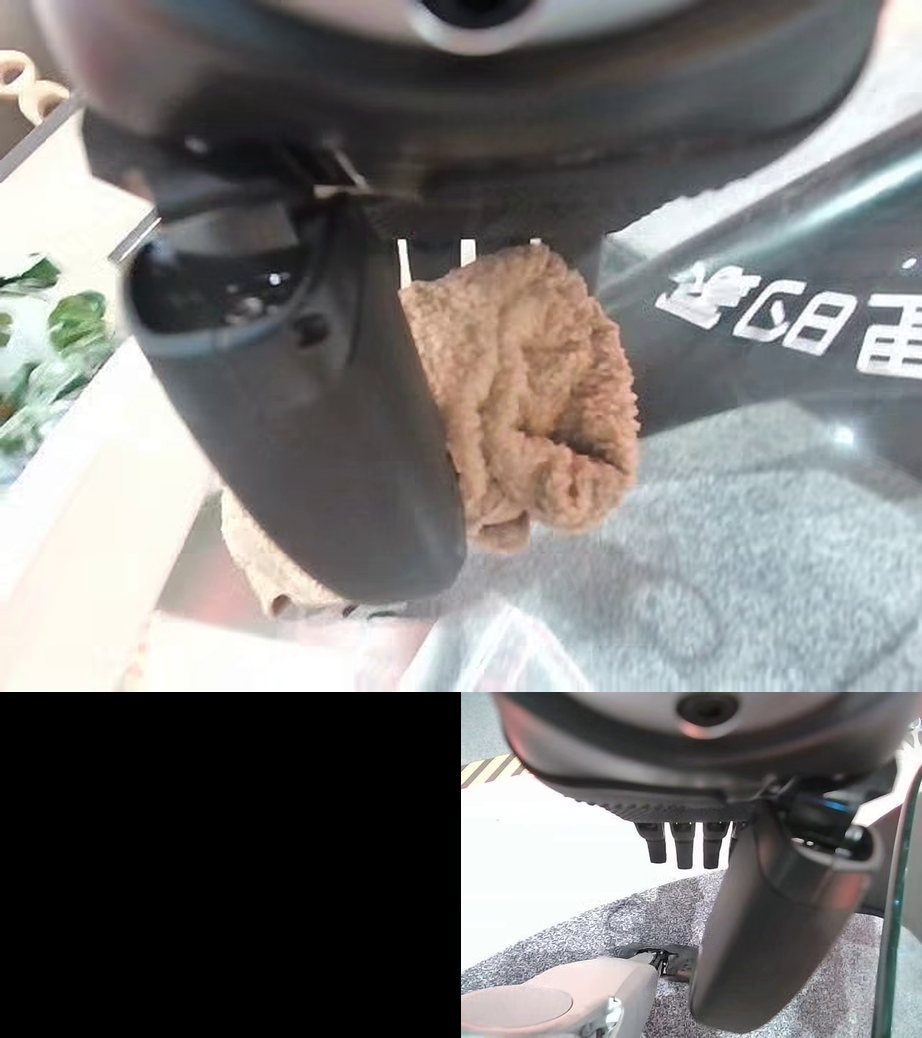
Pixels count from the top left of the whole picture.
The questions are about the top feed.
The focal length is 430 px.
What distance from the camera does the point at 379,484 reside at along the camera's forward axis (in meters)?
0.069

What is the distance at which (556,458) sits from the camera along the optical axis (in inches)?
3.27

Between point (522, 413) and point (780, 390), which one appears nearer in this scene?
point (522, 413)

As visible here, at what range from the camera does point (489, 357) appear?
8.3 centimetres

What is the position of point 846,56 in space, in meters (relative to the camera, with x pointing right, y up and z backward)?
(0.038, 0.031, -0.044)

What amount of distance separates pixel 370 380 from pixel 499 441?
3.2cm

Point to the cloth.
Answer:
(534,375)

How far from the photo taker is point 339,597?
0.087 metres

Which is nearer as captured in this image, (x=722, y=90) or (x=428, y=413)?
(x=722, y=90)

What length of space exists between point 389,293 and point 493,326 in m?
0.027

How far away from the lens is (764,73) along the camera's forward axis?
0.145ft

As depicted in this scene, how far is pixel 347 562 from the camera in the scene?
0.255 ft

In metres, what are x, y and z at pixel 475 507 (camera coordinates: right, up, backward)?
(0.002, -0.029, -0.085)

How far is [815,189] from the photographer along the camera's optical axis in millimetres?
150

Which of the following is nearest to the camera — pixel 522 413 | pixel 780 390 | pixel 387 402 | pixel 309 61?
pixel 309 61

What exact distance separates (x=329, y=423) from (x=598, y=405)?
53 millimetres

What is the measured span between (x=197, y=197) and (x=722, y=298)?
0.155 meters

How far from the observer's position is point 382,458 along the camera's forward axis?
6.7cm
